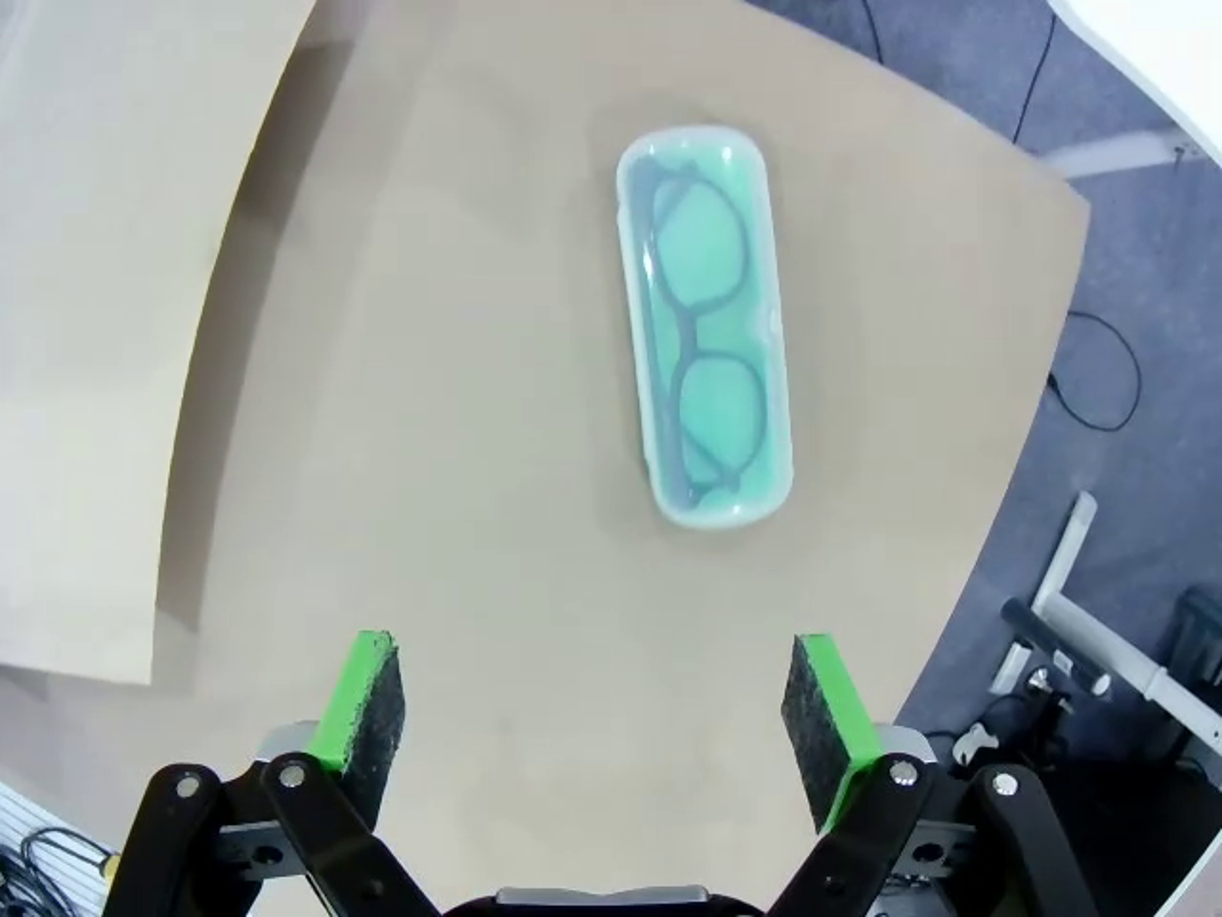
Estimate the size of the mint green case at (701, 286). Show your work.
Physical span ≈ 17.0 cm
Edges: (684, 129), (729, 525)
Apparent span = sqrt((729 - 684)^2 + (525 - 129)^2) = 399 px
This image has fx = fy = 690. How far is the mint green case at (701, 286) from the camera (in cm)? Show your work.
Depth = focal length * physical span / apparent span = 690 * 17.0 / 399 = 29.4 cm
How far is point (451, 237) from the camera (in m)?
0.274
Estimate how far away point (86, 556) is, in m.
0.241
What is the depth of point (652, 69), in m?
0.260
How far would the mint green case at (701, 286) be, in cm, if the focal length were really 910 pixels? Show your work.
Depth = focal length * physical span / apparent span = 910 * 17.0 / 399 = 38.8 cm
